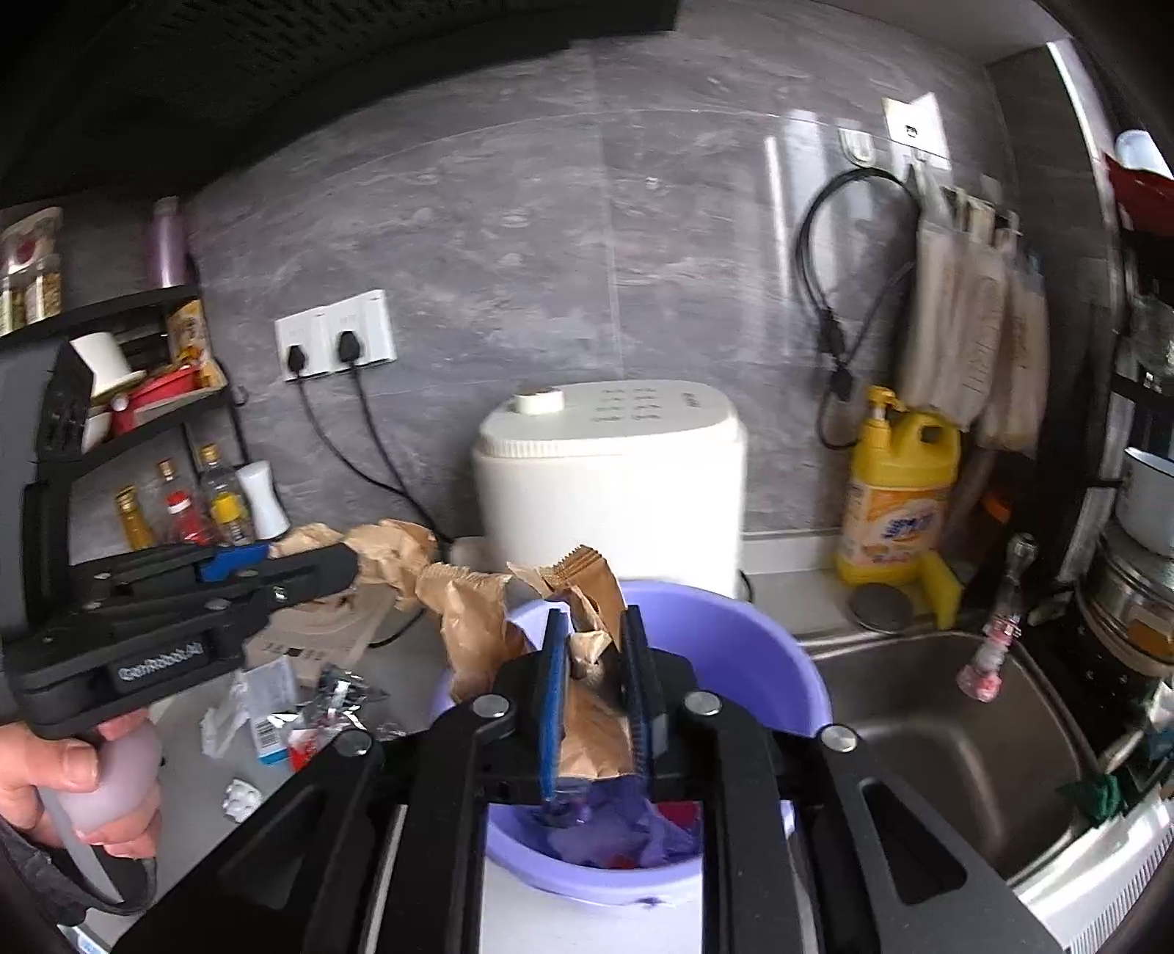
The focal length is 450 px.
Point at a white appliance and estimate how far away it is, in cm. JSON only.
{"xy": [633, 472], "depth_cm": 27.1}
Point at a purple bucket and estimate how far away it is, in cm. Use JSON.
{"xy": [743, 657], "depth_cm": 25.0}
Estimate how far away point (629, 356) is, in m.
0.46
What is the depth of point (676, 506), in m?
0.28
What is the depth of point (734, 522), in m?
0.31
